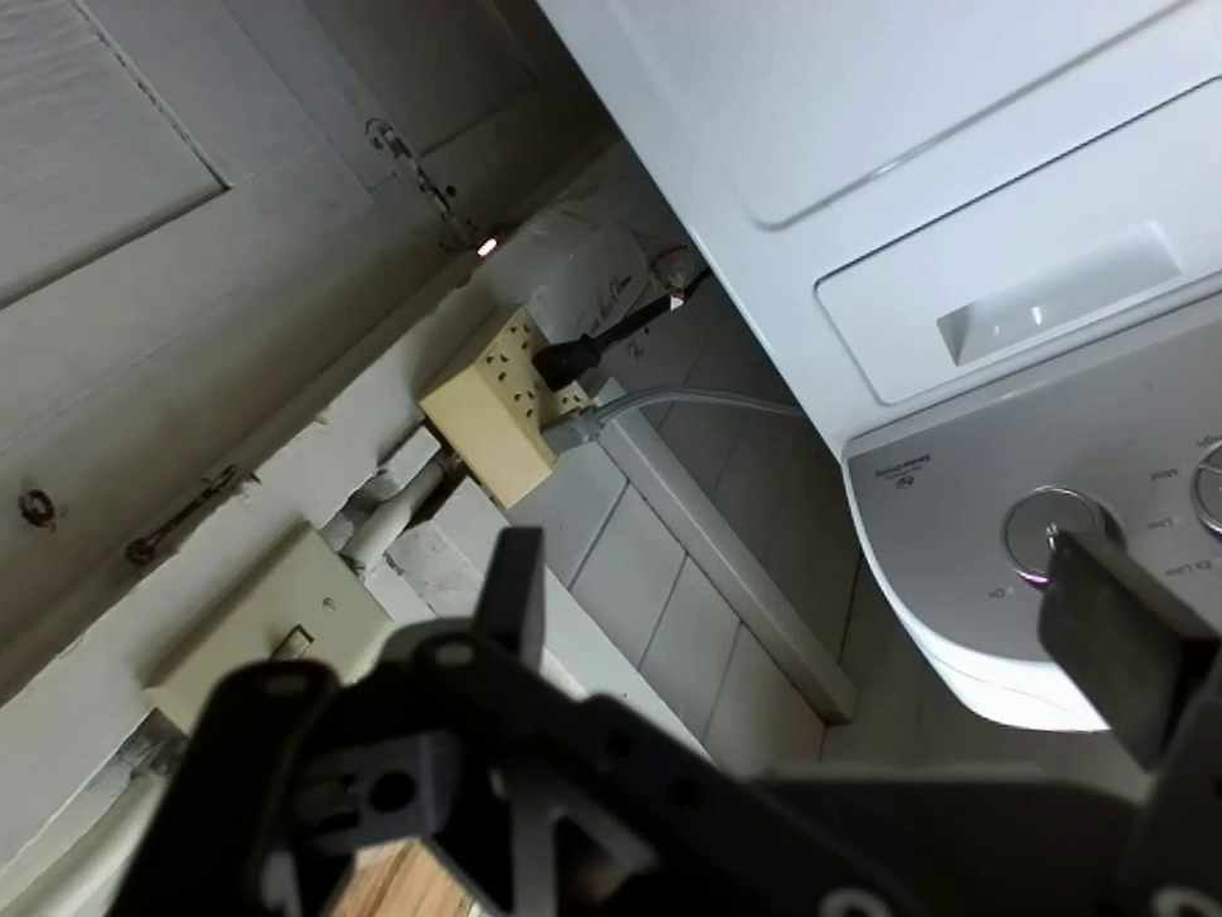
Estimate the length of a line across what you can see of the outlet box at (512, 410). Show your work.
Actual size ≈ 8.8 cm
Endpoints: (464, 348), (554, 463)
Size in the image = √((554 − 464)² + (463 − 348)²) = 146 px
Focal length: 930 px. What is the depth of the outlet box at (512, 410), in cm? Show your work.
Distance = focal length × actual size / size in the image = 930 × 8.8 / 146 = 56.1 cm
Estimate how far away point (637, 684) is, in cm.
59.5
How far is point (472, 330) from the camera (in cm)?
61.1
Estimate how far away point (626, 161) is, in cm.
87.3
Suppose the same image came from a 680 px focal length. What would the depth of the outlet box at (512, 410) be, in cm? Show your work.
Distance = focal length × actual size / size in the image = 680 × 8.8 / 146 = 41.0 cm
